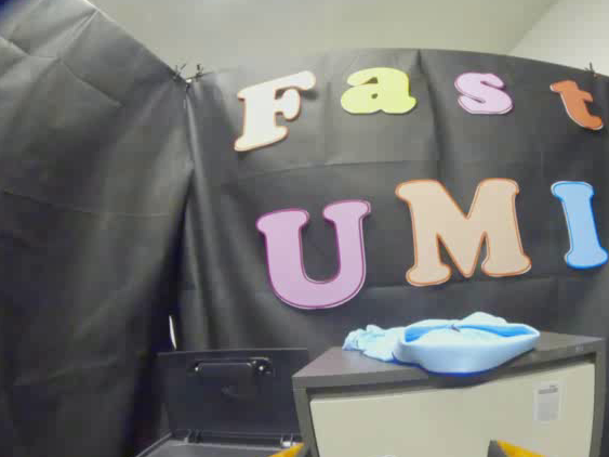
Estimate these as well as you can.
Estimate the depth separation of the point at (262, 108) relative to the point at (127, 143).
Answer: 20.6 centimetres
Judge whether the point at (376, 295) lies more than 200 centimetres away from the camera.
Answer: no
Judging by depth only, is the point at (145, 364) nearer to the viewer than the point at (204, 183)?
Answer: yes
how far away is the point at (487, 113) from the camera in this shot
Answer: 92.7 centimetres
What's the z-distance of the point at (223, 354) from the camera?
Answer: 66.4 centimetres
